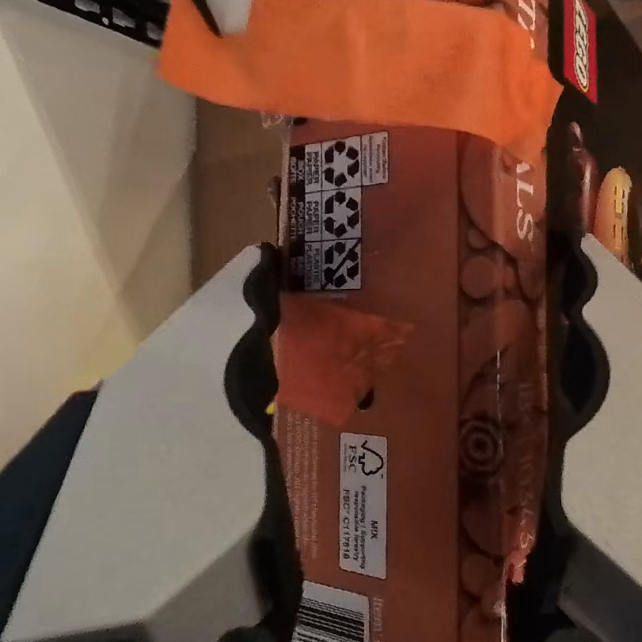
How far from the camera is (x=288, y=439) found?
14.4 centimetres

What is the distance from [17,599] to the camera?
0.072 metres

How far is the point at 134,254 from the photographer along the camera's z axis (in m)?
0.566

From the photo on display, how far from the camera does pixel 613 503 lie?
0.230ft

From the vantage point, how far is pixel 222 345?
10.4 centimetres

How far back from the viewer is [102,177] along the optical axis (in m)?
0.546

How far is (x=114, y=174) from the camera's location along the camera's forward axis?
21.82 inches

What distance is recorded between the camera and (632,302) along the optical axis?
10.1 centimetres

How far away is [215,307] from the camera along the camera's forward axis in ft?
0.372
